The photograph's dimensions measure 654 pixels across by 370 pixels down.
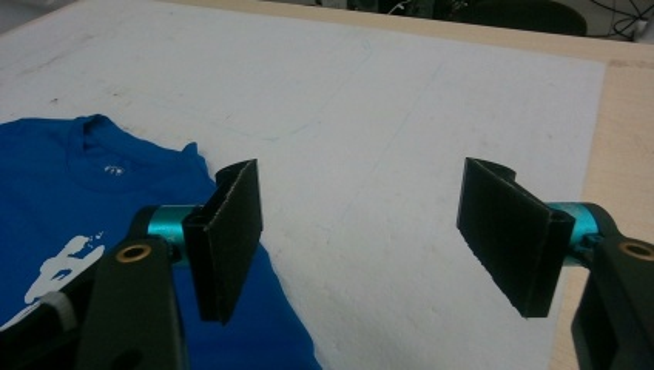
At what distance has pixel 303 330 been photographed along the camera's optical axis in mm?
166

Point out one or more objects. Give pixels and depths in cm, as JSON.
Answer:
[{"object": "shirt", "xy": [70, 232], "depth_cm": 23.3}]

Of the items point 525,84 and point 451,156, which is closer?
point 451,156

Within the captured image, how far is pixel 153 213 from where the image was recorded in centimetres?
8.4

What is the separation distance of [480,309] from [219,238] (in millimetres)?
141

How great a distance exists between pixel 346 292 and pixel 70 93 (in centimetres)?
39.6

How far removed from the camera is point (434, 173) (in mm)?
226

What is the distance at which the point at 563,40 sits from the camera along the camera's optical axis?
30.9cm

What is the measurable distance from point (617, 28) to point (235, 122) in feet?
6.28

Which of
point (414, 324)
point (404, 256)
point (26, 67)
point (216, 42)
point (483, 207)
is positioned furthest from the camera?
point (26, 67)

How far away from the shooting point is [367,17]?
1.303 ft

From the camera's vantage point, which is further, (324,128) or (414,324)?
(324,128)

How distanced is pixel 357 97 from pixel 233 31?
229 mm

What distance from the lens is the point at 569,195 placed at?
19.9 cm

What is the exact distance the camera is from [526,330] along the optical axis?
15.5cm

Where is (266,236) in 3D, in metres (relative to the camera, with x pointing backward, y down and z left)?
(-0.211, 0.033, 0.038)

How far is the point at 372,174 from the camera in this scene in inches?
9.15

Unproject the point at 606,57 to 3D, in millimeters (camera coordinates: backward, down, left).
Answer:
(-282, -108, -238)
